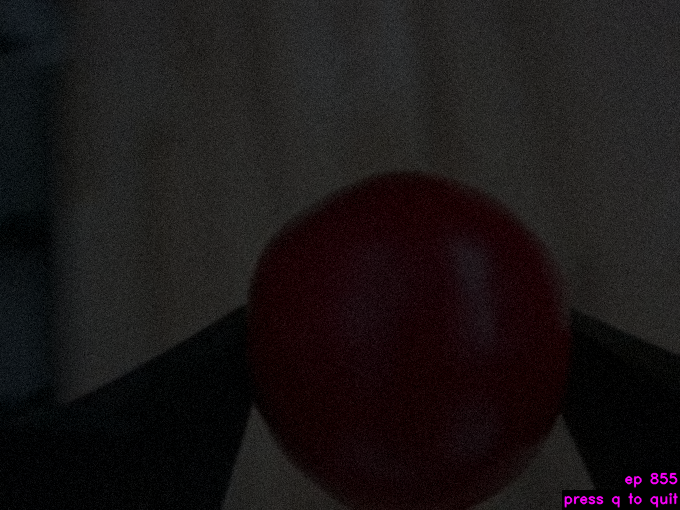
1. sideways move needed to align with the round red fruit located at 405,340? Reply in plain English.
I'd say 5 millimeters left.
